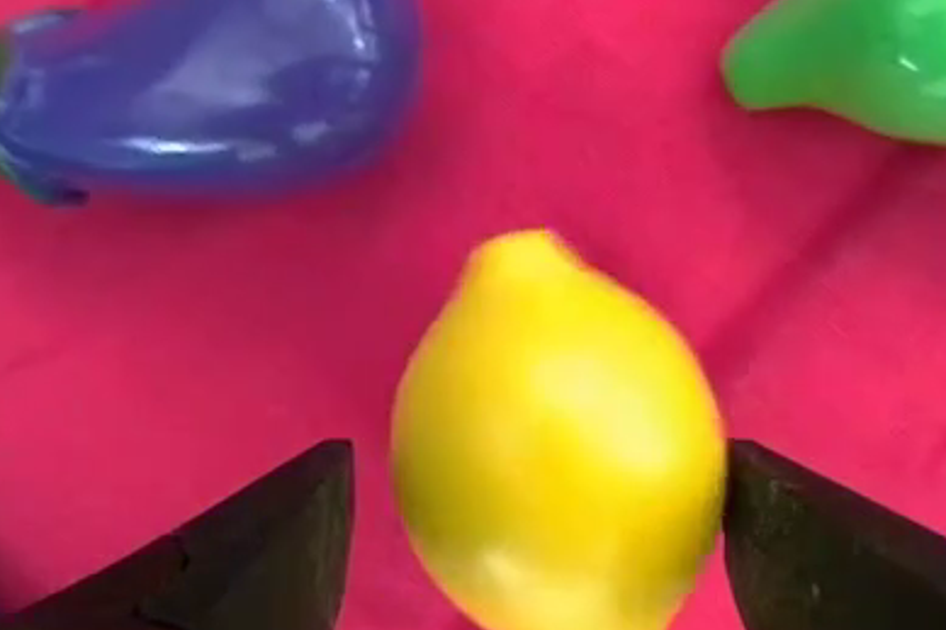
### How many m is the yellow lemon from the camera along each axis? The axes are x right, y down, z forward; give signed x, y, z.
(0.009, 0.008, 0.080)

